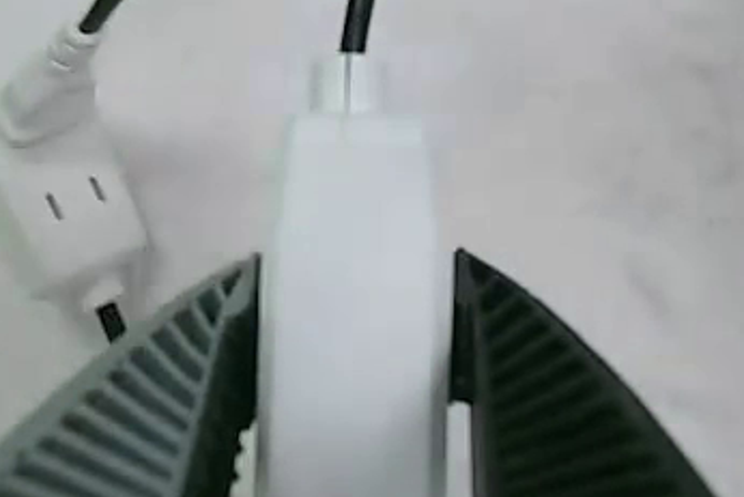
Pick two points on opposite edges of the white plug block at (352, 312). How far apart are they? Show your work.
Actual size ≈ 2.2 cm
Edge pixels: (261, 311), (450, 315)
Apparent size = √((450 − 261)² + (315 − 311)²) = 189 px
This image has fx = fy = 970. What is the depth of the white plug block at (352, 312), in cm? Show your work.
Depth = focal length × actual size ÷ apparent size = 970 × 2.2 ÷ 189 = 11.3 cm
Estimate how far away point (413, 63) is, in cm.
22.8
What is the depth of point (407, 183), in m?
0.113
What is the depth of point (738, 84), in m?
0.207
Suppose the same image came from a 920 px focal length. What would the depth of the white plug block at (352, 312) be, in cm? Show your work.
Depth = focal length × actual size ÷ apparent size = 920 × 2.2 ÷ 189 = 10.7 cm
